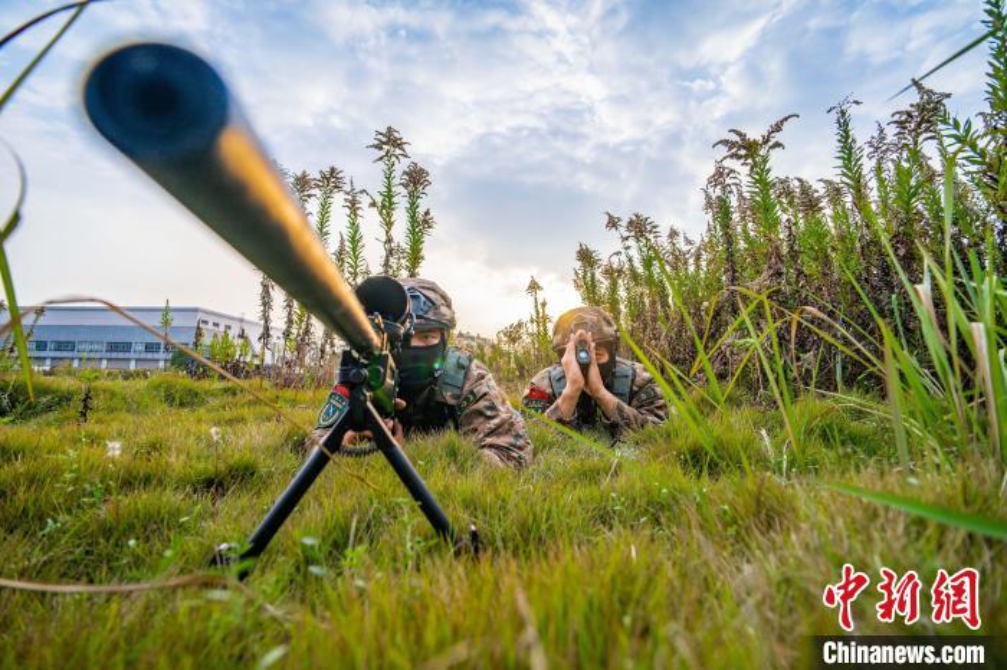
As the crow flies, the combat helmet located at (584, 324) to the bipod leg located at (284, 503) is 1.47 meters.
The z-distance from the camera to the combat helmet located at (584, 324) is 1.90 meters.
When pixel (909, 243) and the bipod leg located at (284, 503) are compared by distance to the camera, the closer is the bipod leg located at (284, 503).
